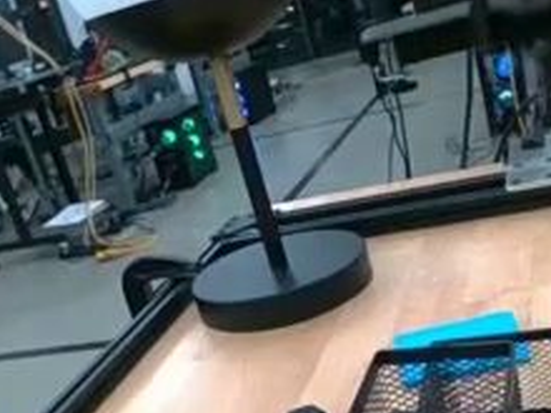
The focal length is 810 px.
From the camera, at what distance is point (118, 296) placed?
3685 mm

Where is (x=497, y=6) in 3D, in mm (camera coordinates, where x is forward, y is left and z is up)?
(346, -92, 82)

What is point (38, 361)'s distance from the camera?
3.171 m

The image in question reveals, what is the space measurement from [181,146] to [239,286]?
15.684 feet

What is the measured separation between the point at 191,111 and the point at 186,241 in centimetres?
149.6

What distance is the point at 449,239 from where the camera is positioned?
28.29 inches

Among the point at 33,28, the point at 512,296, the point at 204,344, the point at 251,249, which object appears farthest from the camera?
the point at 33,28

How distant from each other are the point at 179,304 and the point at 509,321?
312mm

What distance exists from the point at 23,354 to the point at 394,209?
9.263ft

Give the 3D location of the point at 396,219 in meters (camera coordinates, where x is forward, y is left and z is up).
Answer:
(0.773, -0.115, -0.013)

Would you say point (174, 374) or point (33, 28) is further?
point (33, 28)

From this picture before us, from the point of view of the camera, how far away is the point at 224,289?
2.196 feet

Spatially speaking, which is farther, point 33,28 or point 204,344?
point 33,28

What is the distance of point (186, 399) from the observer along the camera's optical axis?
552mm

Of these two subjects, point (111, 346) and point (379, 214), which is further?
point (379, 214)

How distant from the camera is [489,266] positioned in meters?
0.636

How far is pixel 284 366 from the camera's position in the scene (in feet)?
1.838

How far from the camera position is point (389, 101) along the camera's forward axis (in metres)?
1.353

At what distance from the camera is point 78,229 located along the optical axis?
4.685 metres

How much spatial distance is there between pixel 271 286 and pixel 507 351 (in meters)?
0.272

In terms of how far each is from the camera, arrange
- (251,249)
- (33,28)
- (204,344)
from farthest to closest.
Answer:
(33,28)
(251,249)
(204,344)

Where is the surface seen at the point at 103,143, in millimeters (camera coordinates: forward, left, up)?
(5105, 1065, 378)

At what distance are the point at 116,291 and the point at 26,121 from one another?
5.630 feet
